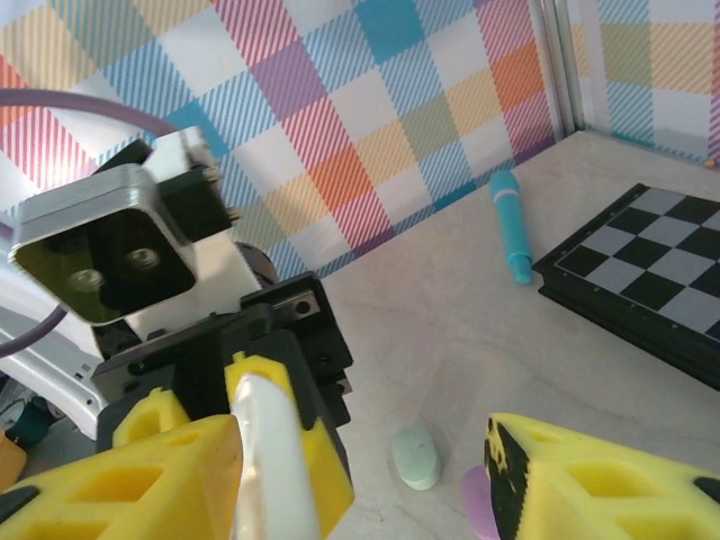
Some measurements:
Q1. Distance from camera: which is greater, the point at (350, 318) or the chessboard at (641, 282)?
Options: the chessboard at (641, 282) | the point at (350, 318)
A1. the point at (350, 318)

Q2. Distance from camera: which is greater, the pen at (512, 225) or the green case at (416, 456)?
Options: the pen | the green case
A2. the pen

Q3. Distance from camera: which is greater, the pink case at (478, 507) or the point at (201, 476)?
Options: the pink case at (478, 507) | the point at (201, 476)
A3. the pink case at (478, 507)

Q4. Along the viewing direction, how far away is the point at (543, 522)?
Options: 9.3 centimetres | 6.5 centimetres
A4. 6.5 centimetres

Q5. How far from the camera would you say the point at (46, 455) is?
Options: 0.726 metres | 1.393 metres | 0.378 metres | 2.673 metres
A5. 0.726 metres

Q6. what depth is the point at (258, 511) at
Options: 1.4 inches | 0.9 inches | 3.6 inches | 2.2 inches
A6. 3.6 inches

